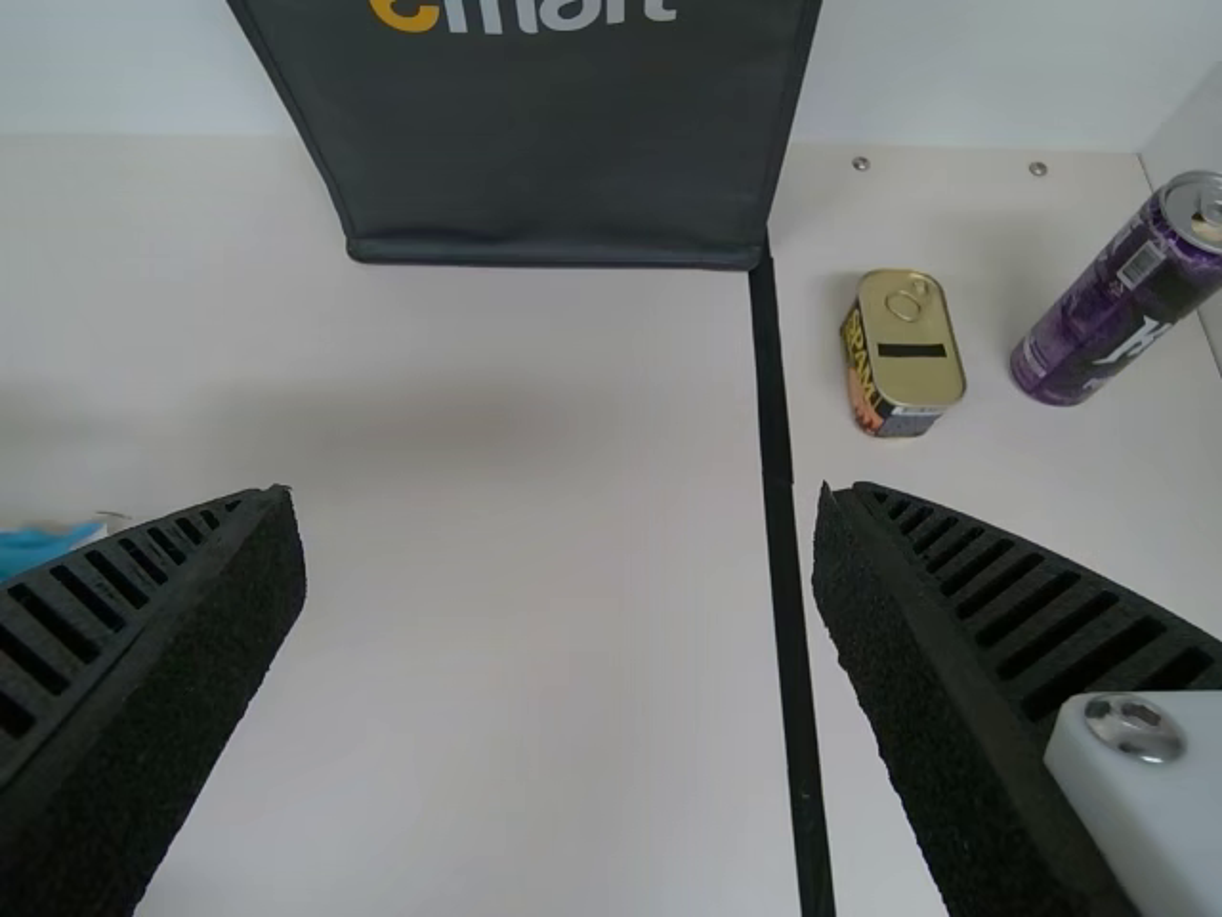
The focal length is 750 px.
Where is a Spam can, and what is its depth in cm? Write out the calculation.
Position in the image: (902, 352)
Edge pixels: (893, 270), (912, 435)
Apparent size = sqrt((912 - 893)^2 + (435 - 270)^2) = 166 px
Real size: about 11.0 cm
Depth = focal length * real size / apparent size = 750 * 11.0 / 166 = 49.7 cm
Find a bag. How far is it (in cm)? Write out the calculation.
Position in the image: (482, 132)
Edge pixels: (302, 134), (787, 134)
Apparent size = 787 - 302 = 485 px
Real size: about 29.3 cm
Depth = focal length * real size / apparent size = 750 * 29.3 / 485 = 45.3 cm
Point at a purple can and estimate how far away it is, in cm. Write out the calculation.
Position in the image: (1159, 268)
Edge pixels: (1099, 259), (1169, 329)
Apparent size = sqrt((1169 - 1099)^2 + (329 - 259)^2) = 99 px
Real size: about 5.3 cm
Depth = focal length * real size / apparent size = 750 * 5.3 / 99 = 40.2 cm
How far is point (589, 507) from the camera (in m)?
0.468
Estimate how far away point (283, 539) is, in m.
0.107
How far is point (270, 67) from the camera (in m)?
0.407
